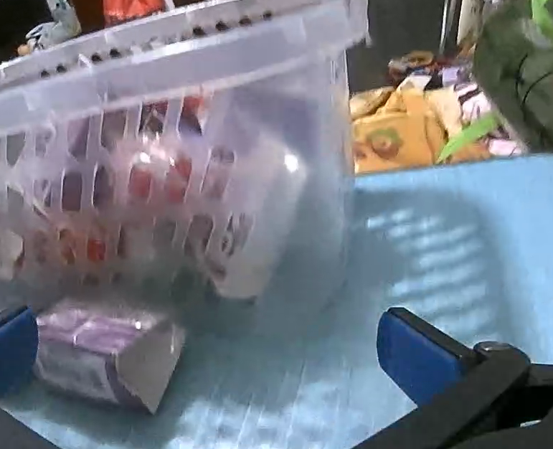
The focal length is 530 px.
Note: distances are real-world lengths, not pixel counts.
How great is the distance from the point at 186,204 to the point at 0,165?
8.5 cm

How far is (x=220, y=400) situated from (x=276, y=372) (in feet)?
0.082

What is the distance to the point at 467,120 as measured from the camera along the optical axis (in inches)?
36.11

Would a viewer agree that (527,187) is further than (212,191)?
Yes

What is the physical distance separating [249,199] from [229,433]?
0.290ft

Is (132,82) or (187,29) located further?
(187,29)

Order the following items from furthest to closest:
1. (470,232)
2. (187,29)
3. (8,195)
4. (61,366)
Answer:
(187,29), (470,232), (8,195), (61,366)

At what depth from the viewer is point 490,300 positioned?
0.215 meters

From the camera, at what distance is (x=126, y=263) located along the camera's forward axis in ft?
0.757

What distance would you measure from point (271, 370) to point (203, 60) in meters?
0.124

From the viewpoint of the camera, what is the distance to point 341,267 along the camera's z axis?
0.799ft

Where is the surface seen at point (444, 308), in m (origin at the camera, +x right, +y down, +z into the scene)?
(0.072, 0.036, 0.219)

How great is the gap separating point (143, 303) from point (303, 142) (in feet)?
0.352

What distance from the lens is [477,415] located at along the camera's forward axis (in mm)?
72

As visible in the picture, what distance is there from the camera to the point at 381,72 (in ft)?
8.361

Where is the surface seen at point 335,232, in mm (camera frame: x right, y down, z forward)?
(25, 3, 229)

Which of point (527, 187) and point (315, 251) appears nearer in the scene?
point (315, 251)

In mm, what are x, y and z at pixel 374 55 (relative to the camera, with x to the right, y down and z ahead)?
(500, -823, 2524)

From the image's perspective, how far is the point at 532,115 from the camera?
2.790 feet

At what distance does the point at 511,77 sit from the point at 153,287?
828 mm

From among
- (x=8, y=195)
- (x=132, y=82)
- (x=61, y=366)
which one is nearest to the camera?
(x=132, y=82)

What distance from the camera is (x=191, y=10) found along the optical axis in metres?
0.329

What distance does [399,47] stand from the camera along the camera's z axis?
2.492 meters
